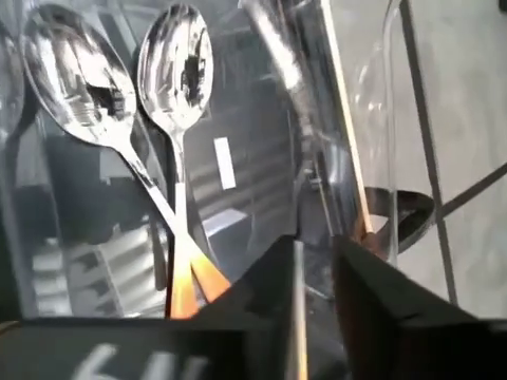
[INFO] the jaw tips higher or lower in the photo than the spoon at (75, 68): lower
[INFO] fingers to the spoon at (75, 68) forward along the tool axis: 7.5 centimetres
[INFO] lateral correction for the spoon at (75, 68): left 10.8 centimetres
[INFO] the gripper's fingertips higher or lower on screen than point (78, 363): higher
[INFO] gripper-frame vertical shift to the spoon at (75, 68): up 5.4 centimetres
